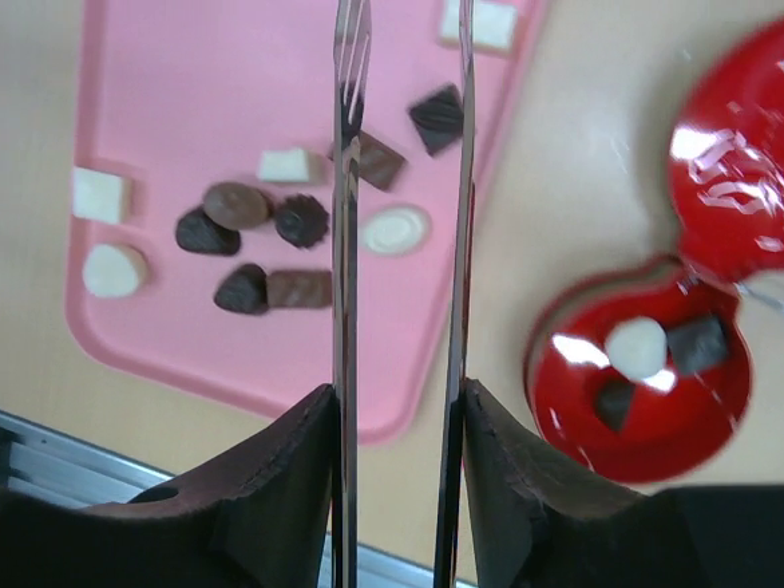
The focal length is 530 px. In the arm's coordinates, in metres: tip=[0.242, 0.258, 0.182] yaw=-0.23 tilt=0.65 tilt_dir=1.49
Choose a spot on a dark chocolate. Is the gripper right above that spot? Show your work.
Dark chocolate: at (438, 114)
Going straight down, the gripper lands at: (439, 297)
Error right in the picture ≈ 0.001 m
Error up in the picture ≈ 0.093 m
Picture right, in the arm's axes = (cos(yaw), sin(yaw)) = (cos(-0.23), sin(-0.23)) = (0.974, -0.228)
Picture up, in the arm's axes = (-sin(yaw), cos(yaw)) = (0.228, 0.974)
Move = error right × picture right + error up × picture up = 0.001 × (0.974, -0.228) + 0.093 × (0.228, 0.974) = (0.022, 0.090) m
Target = tip + move = (0.242, 0.258) + (0.022, 0.090) = (0.264, 0.348) m
Distance to move = √(0.022² + 0.090²) = 0.093 m
Lined up (within 0.02 m)? 0.093 ≥ 0.02, so no
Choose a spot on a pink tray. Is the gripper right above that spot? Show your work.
Pink tray: at (177, 72)
Going straight down, the gripper lands at: (439, 297)
Error right in the picture ≈ -0.134 m
Error up in the picture ≈ 0.117 m
Picture right, in the arm's axes = (cos(yaw), sin(yaw)) = (cos(-0.23), sin(-0.23)) = (0.974, -0.228)
Picture up, in the arm's axes = (-sin(yaw), cos(yaw)) = (0.228, 0.974)
Move = error right × picture right + error up × picture up = -0.134 × (0.974, -0.228) + 0.117 × (0.228, 0.974) = (-0.104, 0.145) m
Target = tip + move = (0.242, 0.258) + (-0.104, 0.145) = (0.138, 0.403) m
Distance to move = √((-0.104)² + 0.145²) = 0.178 m
Lined up (within 0.02 m)? 0.178 ≥ 0.02, so no
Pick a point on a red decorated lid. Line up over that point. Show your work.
Red decorated lid: at (756, 150)
Going straight down, the gripper lands at: (439, 297)
Error right in the picture ≈ 0.146 m
Error up in the picture ≈ 0.073 m
Picture right, in the arm's axes = (cos(yaw), sin(yaw)) = (cos(-0.23), sin(-0.23)) = (0.974, -0.228)
Picture up, in the arm's axes = (-sin(yaw), cos(yaw)) = (0.228, 0.974)
Move = error right × picture right + error up × picture up = 0.146 × (0.974, -0.228) + 0.073 × (0.228, 0.974) = (0.159, 0.038) m
Target = tip + move = (0.242, 0.258) + (0.159, 0.038) = (0.401, 0.296) m
Distance to move = √(0.159² + 0.038²) = 0.163 m
Lined up already (within 0.02 m)? 0.163 ≥ 0.02, so no
